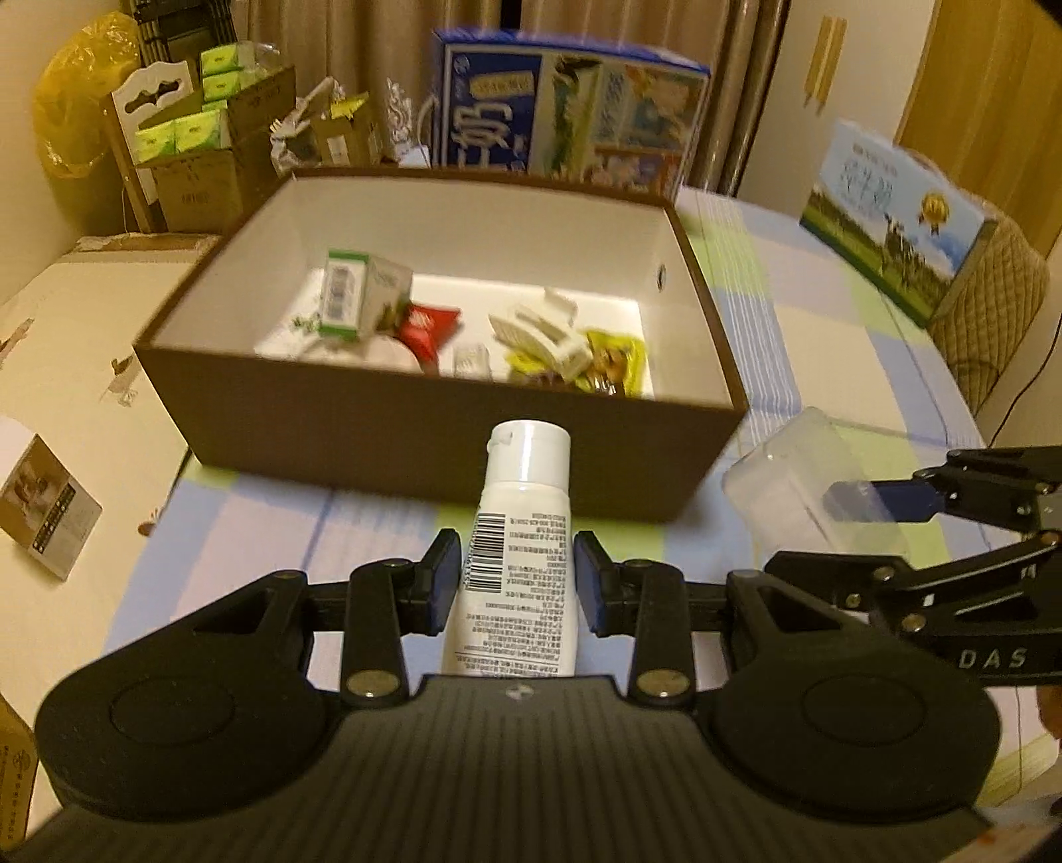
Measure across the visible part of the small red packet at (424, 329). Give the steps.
Real size ≈ 3.9 cm
Edges: (404, 320), (447, 339)
Size in the image = √((447 - 404)² + (339 - 320)²) = 47 px
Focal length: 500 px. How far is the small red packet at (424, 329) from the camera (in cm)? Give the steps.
Distance from the camera = focal length × real size / size in the image = 500 × 3.9 / 47 = 41.5 cm
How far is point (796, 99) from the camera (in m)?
0.92
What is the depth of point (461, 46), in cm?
33.9
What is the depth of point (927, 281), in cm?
49.2
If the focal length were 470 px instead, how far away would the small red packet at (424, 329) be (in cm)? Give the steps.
Distance from the camera = focal length × real size / size in the image = 470 × 3.9 / 47 = 39.0 cm
